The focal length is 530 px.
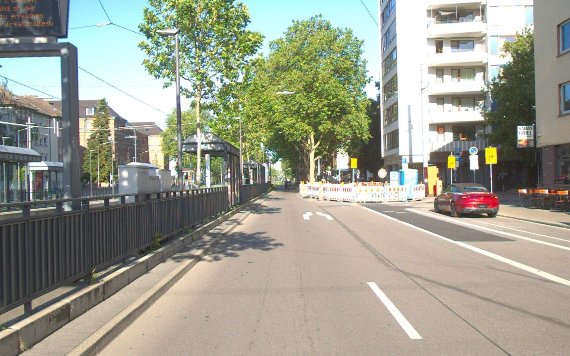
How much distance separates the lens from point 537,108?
27.2 metres

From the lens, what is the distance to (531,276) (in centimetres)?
849

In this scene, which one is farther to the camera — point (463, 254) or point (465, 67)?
point (465, 67)

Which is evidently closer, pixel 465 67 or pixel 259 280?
pixel 259 280

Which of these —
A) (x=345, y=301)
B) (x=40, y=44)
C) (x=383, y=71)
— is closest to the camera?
(x=40, y=44)

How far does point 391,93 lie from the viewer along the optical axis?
58.6 meters

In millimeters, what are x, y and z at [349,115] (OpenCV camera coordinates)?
(7444, -6928, 61393)

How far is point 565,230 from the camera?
16520mm

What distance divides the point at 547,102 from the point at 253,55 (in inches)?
676

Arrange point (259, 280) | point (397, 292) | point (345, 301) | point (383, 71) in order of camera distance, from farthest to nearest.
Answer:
point (383, 71) → point (259, 280) → point (397, 292) → point (345, 301)

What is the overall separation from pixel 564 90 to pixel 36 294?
29913 mm

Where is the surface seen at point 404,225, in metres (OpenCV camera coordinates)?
(4.07, 1.55, 17.96)

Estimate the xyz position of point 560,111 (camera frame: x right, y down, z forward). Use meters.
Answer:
(13.14, -3.03, 25.05)

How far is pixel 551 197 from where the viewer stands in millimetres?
25988

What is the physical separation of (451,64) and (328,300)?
165 ft

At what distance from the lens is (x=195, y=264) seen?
31.3 feet

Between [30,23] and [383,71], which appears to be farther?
[383,71]

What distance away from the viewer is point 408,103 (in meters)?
53.5

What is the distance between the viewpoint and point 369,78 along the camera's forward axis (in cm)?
6438

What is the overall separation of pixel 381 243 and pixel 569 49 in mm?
17120

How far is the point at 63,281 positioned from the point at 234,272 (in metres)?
3.71

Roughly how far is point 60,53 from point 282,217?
16.2 meters

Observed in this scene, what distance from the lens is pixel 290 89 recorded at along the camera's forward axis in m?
58.5
